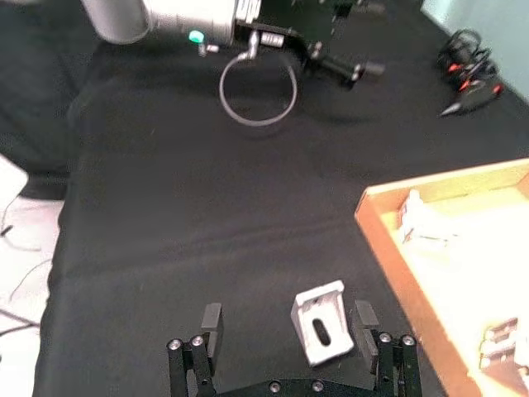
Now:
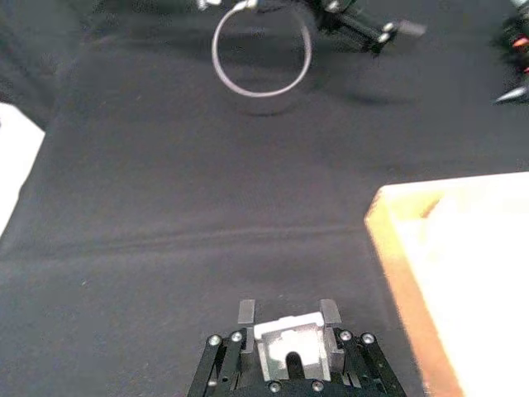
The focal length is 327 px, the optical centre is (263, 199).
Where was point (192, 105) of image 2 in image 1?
[199, 134]
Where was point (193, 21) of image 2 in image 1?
[188, 62]
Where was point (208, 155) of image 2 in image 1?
[221, 175]
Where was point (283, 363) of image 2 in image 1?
[319, 317]
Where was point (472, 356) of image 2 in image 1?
[446, 307]
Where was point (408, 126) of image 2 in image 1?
[377, 139]
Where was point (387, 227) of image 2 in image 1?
[373, 218]
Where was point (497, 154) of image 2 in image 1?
[446, 156]
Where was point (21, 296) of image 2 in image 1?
[89, 303]
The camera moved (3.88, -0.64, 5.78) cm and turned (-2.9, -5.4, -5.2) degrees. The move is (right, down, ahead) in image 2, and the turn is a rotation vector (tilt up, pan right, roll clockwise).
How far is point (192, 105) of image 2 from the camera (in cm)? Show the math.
Same point in image 1: (199, 134)
Lens distortion: small
Without the rotation = (199, 134) rotated by (2.9, 5.4, 5.2) degrees = (237, 113)
Parallax in x = 237 - 192 = 45 px
Pixels from centre = 237 - 263 = -26 px
Depth = (focal length · move right - pixels from centre · move ahead) / parallax = (327 · 3.88 - (-26) · 5.78) / 45 = (1268.76 - (-150.28)) / 45 = 1419.04 / 45 = 31.5 cm
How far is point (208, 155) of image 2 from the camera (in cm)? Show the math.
Same point in image 1: (221, 175)
Lens distortion: small
Without the rotation = (221, 175) rotated by (2.9, 5.4, 5.2) degrees = (255, 156)
Parallax in x = 255 - 208 = 47 px
Pixels from centre = 255 - 263 = -8 px
Depth = (focal length · move right - pixels from centre · move ahead) / parallax = (327 · 3.88 - (-8) · 5.78) / 47 = (1268.76 - (-46.24)) / 47 = 1315 / 47 = 28.0 cm
